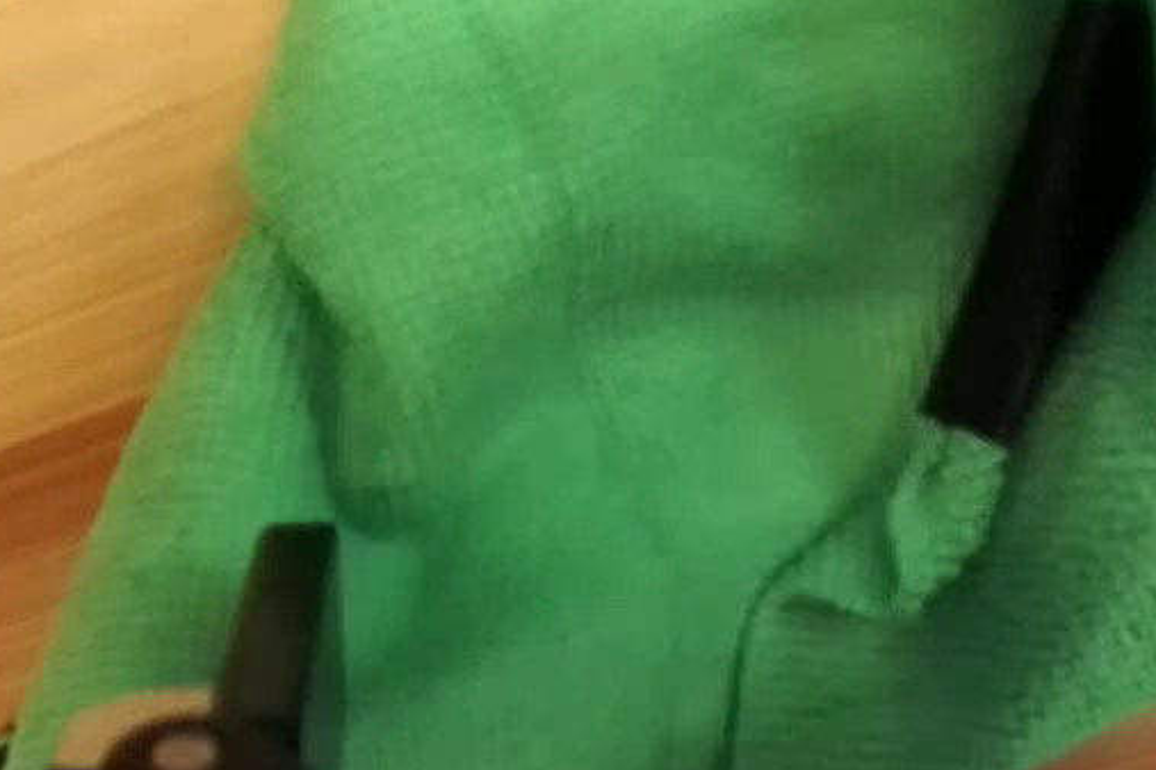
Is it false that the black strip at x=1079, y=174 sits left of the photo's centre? Yes
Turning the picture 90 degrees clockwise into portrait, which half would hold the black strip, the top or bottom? Bottom
